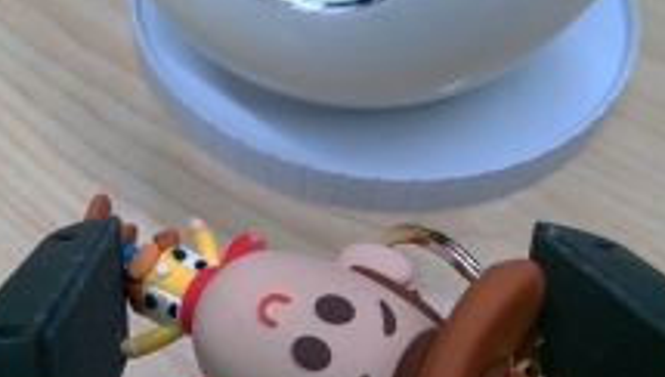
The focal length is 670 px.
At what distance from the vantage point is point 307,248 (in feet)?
0.62

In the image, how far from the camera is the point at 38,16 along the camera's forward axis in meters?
0.23

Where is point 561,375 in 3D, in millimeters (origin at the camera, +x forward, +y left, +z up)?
(89, -30, -24)

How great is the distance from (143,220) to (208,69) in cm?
5.2

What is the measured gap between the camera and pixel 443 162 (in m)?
0.19

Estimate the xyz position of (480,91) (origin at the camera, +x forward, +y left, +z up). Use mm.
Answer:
(211, -44, 29)

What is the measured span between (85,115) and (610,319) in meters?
0.17

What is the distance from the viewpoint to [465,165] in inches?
7.60

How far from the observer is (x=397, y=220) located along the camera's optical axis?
197 mm

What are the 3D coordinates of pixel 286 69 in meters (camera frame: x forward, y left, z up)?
(0.162, 0.011, 0.028)

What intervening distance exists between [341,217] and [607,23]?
114mm

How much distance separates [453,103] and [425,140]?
18 millimetres

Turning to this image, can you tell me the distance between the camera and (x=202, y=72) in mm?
207

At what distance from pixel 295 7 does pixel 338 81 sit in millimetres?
24

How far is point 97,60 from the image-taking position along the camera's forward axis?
0.736 ft

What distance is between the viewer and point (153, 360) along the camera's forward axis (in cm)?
16.5

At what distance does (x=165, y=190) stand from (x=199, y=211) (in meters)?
0.01

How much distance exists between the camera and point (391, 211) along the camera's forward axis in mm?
197
